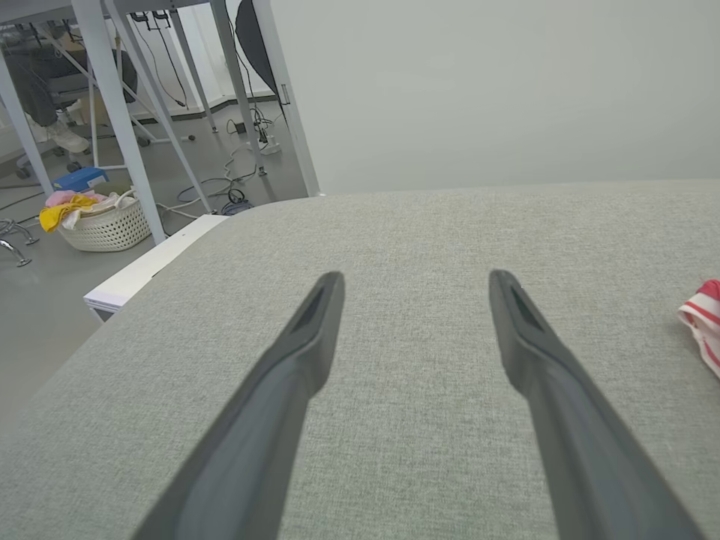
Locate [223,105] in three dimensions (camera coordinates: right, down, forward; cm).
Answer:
(-103.3, -125.5, 282.5)

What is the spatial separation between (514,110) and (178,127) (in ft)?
8.688

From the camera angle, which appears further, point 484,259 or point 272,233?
point 272,233

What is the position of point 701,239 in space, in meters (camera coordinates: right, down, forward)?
(0.272, -0.024, 0.256)

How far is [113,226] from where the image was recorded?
1.285 meters

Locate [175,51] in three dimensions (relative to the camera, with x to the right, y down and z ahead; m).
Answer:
(-1.180, -1.408, 2.381)

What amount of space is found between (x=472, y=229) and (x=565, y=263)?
0.091 m

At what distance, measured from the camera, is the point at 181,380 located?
10.50 inches

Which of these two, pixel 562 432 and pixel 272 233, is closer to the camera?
pixel 562 432

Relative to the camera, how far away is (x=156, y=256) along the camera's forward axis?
0.861 m

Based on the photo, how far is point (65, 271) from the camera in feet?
4.471

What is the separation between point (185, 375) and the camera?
27.1cm

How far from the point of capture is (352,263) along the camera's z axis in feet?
1.072

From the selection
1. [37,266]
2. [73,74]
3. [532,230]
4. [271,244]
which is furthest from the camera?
[73,74]

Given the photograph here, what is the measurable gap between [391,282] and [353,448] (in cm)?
13.2

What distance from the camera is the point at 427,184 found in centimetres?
69.4

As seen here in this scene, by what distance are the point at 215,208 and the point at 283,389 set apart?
151.9 centimetres

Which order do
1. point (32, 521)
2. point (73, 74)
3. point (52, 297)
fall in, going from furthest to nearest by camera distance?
point (73, 74), point (52, 297), point (32, 521)

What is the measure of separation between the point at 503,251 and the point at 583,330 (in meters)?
0.097

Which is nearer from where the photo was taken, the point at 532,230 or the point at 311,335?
the point at 311,335

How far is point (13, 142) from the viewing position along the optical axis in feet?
8.993

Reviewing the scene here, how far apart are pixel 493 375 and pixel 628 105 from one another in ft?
1.807

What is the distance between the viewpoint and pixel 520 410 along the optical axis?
7.46 inches
